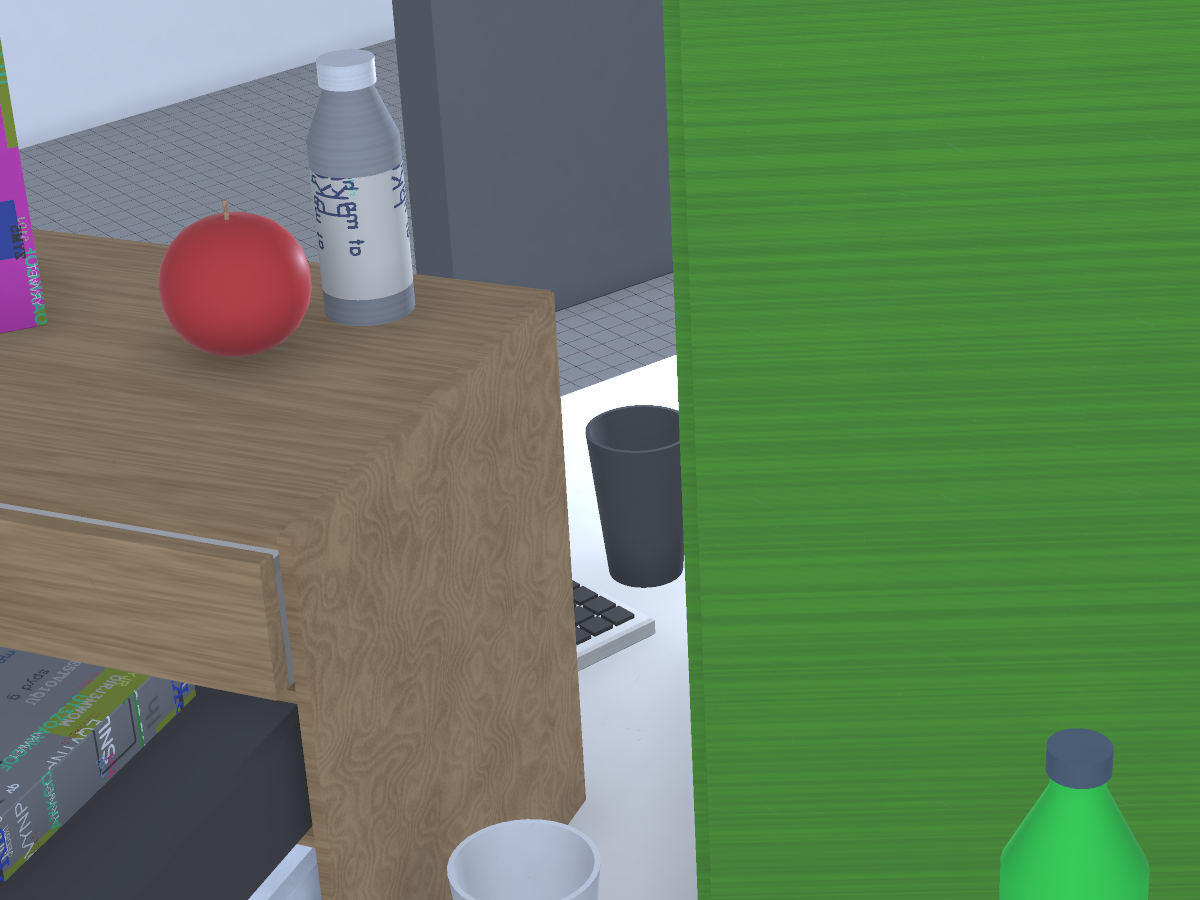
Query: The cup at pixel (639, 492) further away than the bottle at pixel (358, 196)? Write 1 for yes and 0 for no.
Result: 1
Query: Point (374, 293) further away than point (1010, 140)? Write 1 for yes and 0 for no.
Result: 1
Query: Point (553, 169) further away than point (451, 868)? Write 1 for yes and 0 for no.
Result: 1
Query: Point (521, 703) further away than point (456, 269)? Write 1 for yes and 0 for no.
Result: 0
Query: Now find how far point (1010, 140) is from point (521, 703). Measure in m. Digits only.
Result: 0.44
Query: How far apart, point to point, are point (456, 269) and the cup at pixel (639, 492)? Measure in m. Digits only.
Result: 2.02
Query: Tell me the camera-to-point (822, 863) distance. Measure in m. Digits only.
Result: 1.26
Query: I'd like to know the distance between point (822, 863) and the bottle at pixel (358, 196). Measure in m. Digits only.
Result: 0.42
